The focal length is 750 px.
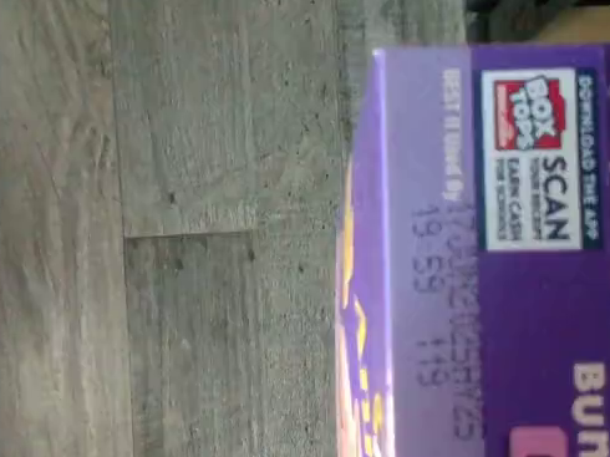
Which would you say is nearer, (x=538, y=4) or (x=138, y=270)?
(x=538, y=4)

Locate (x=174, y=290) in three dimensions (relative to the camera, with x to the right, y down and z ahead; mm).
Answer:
(-82, 39, 474)

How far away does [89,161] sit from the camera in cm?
47.5

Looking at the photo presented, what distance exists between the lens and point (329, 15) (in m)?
0.485

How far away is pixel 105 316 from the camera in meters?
0.471

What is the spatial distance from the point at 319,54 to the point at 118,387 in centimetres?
24.6

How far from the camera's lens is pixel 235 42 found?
18.96 inches

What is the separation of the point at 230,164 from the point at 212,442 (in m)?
0.175

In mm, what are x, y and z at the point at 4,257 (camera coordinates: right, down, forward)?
(-187, 18, 470)

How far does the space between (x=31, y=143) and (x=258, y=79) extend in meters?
0.147

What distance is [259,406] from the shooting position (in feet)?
1.552

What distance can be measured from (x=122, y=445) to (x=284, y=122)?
226 mm

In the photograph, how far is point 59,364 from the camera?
0.469m

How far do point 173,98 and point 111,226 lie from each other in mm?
89

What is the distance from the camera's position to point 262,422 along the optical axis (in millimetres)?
473

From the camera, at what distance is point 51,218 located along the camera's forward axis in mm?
472

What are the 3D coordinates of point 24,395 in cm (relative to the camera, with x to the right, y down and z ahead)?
(-17.4, 10.3, 46.7)

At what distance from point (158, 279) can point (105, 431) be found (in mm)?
99

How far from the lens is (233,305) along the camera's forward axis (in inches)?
18.69

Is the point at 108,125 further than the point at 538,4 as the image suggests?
Yes

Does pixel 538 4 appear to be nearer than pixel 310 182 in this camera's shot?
Yes
